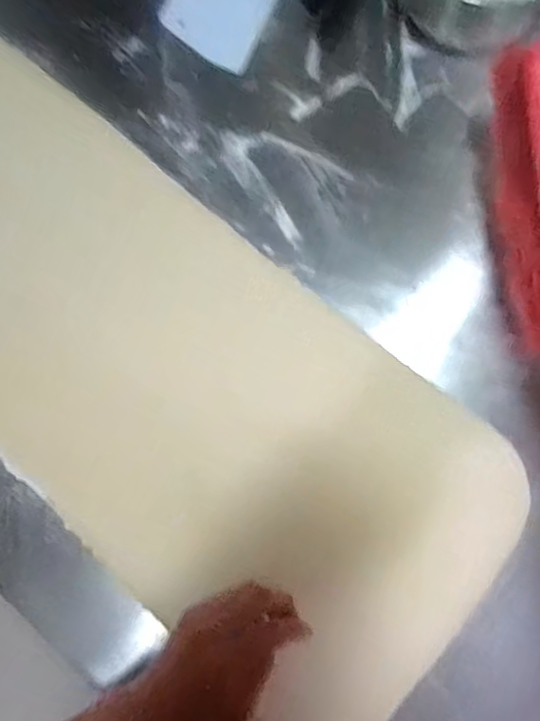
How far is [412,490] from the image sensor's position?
49.0cm

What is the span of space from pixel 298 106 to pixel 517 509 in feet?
1.49

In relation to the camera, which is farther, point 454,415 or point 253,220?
point 253,220

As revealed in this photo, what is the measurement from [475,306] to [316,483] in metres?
0.23

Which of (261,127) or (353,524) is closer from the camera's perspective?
(353,524)

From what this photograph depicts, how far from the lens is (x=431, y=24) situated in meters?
0.60

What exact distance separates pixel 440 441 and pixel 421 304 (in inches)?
5.60

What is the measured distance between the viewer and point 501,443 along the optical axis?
0.48m

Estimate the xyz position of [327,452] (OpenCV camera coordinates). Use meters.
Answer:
(0.054, 0.087, 0.515)

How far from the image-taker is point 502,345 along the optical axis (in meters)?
0.52

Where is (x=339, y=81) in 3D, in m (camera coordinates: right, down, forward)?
(0.074, -0.291, 0.598)

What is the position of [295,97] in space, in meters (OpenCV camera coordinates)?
(0.028, -0.273, 0.597)

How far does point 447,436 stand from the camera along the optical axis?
491 millimetres

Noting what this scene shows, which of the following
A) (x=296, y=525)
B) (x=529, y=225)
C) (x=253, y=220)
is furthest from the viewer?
(x=253, y=220)

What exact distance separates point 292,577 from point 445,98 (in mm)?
508

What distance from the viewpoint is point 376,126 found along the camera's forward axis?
0.58 meters

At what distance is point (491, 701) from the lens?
462 mm

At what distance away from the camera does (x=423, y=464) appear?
0.49 m

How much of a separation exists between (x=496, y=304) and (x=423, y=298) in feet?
0.23

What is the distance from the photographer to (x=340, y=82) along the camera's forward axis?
1.958ft

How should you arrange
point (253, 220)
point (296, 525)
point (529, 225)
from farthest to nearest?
point (253, 220) → point (296, 525) → point (529, 225)

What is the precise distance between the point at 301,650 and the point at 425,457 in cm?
20.1

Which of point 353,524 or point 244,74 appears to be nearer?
point 353,524
